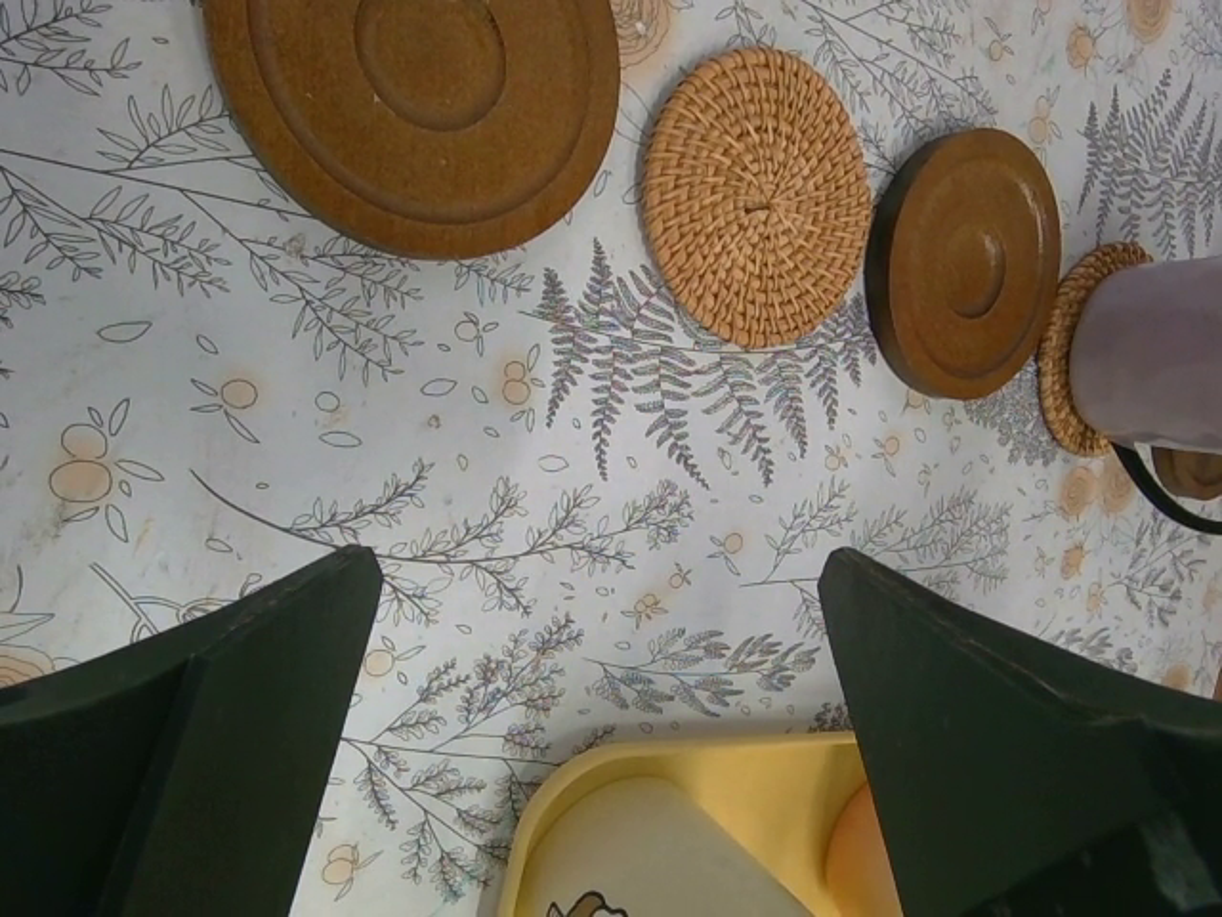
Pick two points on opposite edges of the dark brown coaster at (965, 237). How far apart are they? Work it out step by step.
True size ≈ 10.7 cm
Opposite edges: (940, 397), (984, 129)
Size in pixels = √((984 - 940)² + (397 - 129)²) = 272 px
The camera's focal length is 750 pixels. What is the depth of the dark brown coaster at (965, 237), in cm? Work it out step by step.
Depth = focal length × true size / size in pixels = 750 × 10.7 / 272 = 29.5 cm
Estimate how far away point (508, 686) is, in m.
0.249
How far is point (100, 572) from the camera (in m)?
0.187
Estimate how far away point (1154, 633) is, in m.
0.457
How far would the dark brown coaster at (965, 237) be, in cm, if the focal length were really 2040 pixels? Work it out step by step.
Depth = focal length × true size / size in pixels = 2040 × 10.7 / 272 = 80.2 cm
